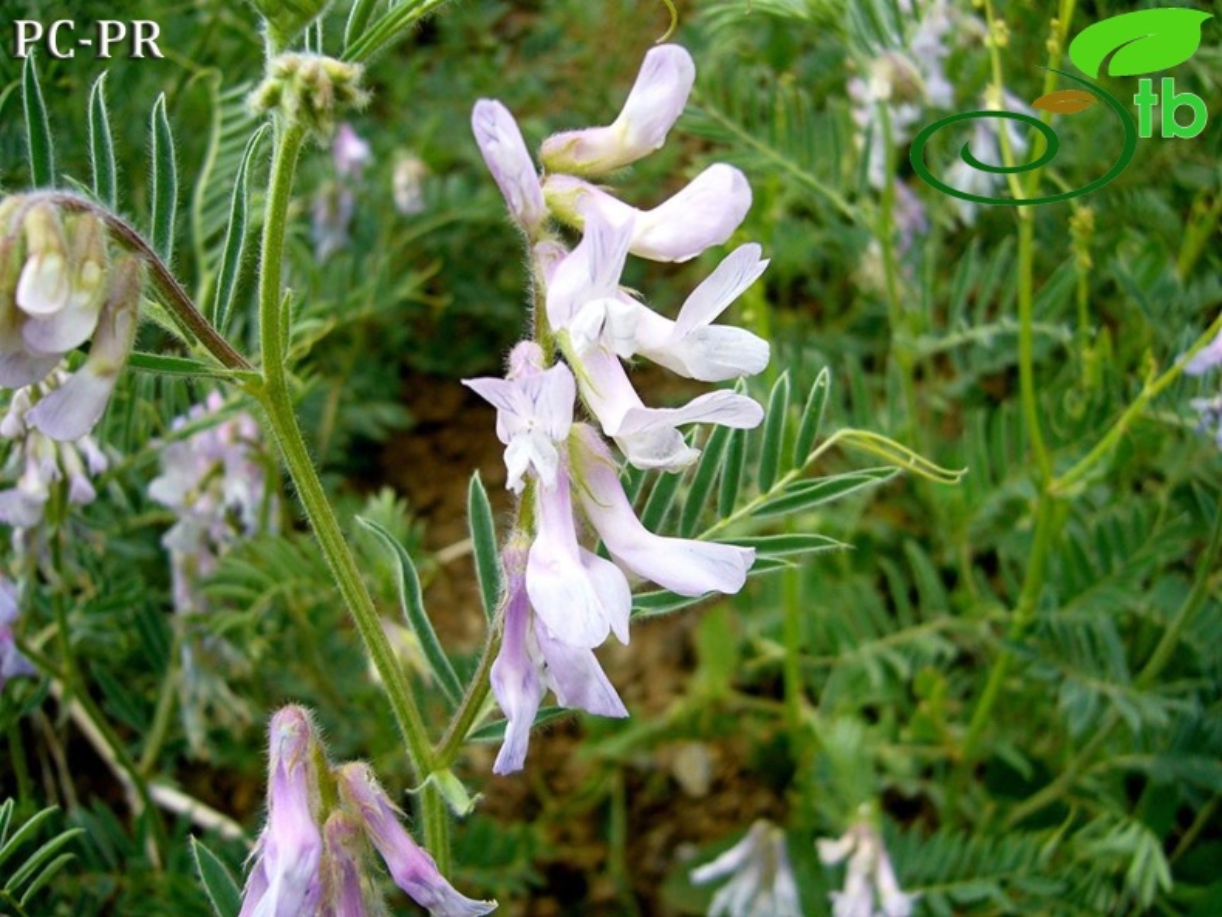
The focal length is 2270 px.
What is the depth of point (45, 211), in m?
0.153
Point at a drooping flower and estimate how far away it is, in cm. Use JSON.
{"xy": [611, 333], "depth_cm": 16.0}
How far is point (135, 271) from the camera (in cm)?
16.0
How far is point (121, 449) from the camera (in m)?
0.255
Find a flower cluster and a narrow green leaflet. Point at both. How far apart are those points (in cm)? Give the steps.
Flower cluster: at (602, 385), depth ≈ 16.2 cm
Narrow green leaflet: at (234, 237), depth ≈ 18.3 cm
Offset across the image ≈ 3.2 cm
Depth offset = 18.3 - 16.2 = 2.1 cm
Distance = √(offset across the image² + depth offset²) = √(3.2² + 2.1²) = 3.8 cm
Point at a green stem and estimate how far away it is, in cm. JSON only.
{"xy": [308, 472], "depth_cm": 17.7}
